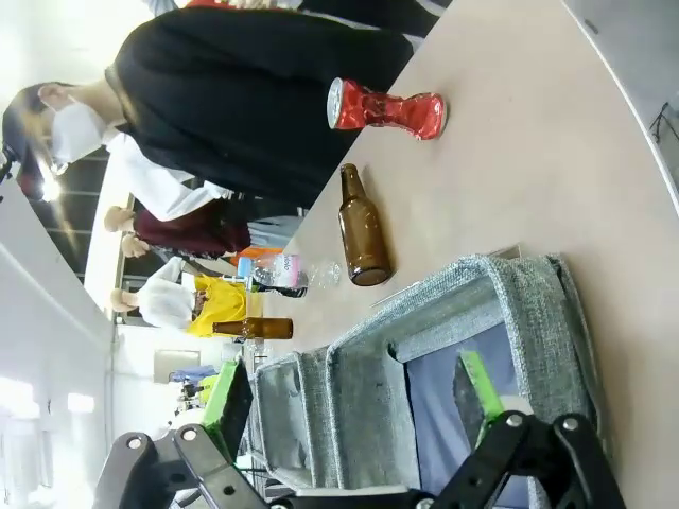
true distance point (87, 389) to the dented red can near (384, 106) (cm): 470
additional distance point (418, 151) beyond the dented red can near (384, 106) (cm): 8
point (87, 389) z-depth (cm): 362
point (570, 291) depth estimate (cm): 23
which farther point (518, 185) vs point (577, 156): point (518, 185)
